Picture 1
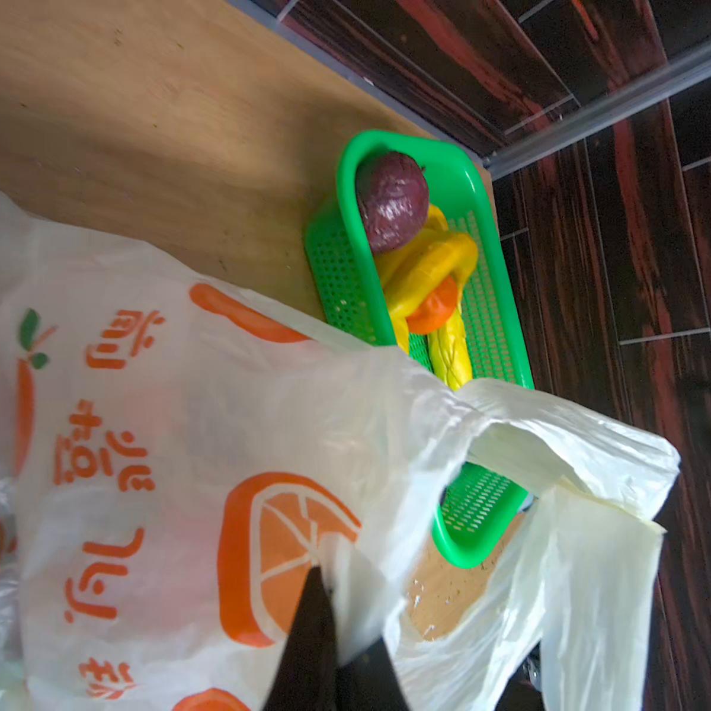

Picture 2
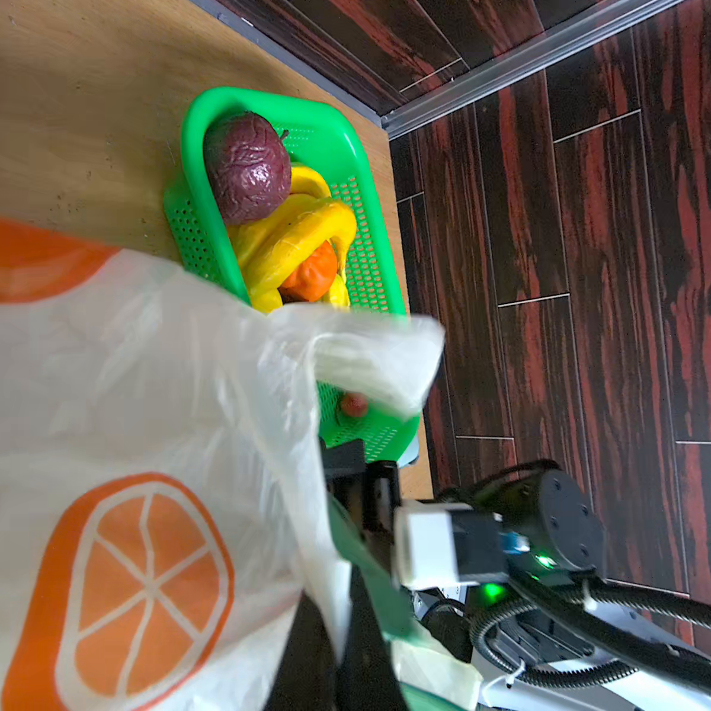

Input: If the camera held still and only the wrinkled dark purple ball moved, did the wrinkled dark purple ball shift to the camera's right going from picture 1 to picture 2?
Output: no
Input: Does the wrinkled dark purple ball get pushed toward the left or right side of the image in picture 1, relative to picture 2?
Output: right
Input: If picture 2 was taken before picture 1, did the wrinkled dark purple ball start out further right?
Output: no
